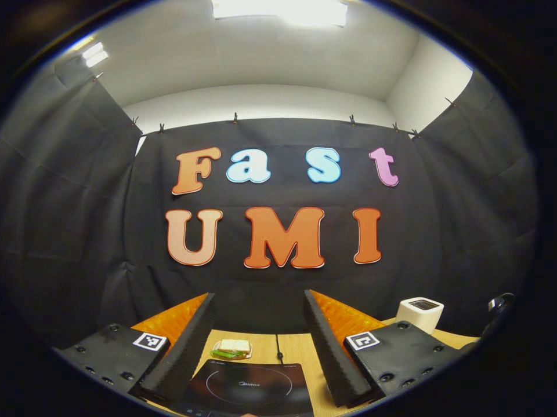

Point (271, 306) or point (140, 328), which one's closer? Point (140, 328).
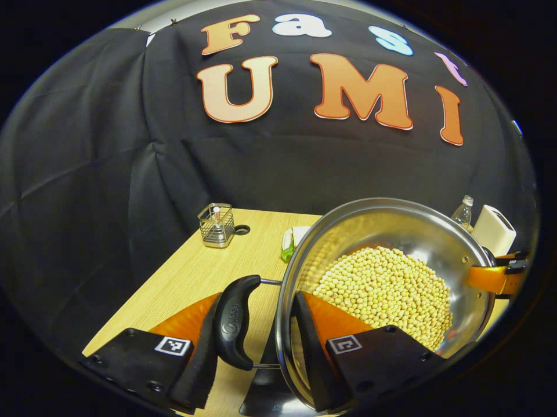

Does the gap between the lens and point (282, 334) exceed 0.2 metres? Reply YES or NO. NO.
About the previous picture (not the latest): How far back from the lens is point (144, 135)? 1.194 metres.
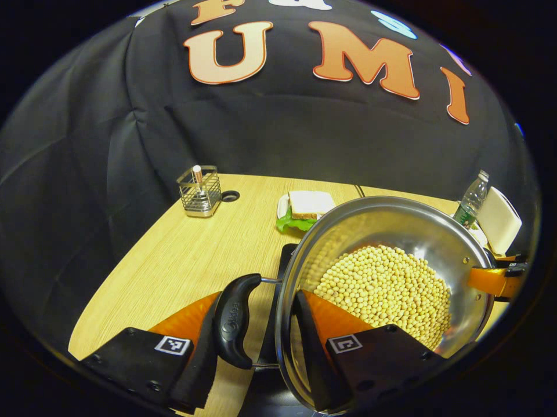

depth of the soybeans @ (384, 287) 0.173 metres.
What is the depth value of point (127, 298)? 0.208 metres.
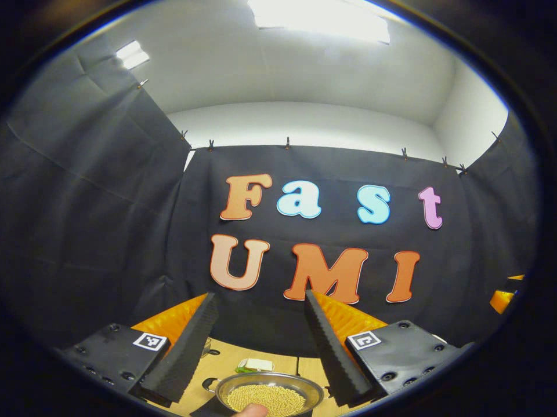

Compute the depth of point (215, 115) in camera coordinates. 2.510 metres.
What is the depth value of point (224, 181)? 1.196 metres.
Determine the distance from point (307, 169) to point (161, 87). 3.053 metres.
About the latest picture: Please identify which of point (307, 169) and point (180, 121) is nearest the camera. Point (307, 169).
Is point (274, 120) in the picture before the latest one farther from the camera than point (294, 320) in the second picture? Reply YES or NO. YES.
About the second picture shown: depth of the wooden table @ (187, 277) 0.382 metres.
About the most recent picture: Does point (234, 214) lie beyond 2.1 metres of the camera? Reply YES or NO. NO.
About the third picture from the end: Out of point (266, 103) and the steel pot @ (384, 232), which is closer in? The steel pot @ (384, 232).
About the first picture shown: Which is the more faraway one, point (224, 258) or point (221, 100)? Point (221, 100).
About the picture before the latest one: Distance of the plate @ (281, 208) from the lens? 0.462 metres.
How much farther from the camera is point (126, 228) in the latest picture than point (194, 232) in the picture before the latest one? 0.311 metres.
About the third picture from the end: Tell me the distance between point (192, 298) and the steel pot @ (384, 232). 0.391 metres.
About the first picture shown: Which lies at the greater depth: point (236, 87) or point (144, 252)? Point (236, 87).
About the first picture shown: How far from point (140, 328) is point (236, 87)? 2.906 metres.
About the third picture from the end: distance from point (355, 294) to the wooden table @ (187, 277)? 0.383 metres.
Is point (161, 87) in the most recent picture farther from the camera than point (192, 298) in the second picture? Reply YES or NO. YES.
